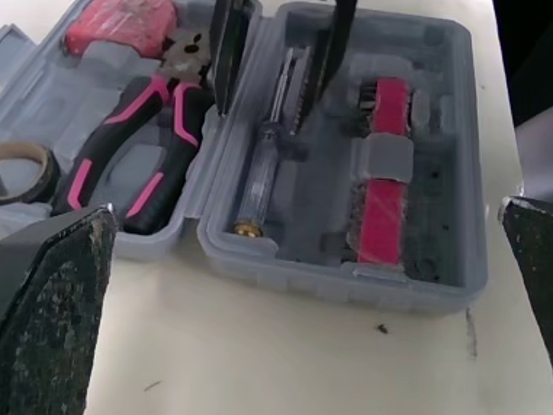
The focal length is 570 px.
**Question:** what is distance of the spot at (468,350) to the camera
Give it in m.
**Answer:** 0.230 metres.

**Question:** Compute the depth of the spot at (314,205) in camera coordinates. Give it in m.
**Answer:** 0.265 metres.

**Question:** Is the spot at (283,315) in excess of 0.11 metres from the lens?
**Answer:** Yes.

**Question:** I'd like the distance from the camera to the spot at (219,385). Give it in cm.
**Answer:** 21.7 centimetres.

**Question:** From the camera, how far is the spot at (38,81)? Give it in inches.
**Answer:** 11.9 inches.

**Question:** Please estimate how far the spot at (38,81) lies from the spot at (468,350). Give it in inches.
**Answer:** 9.9 inches.

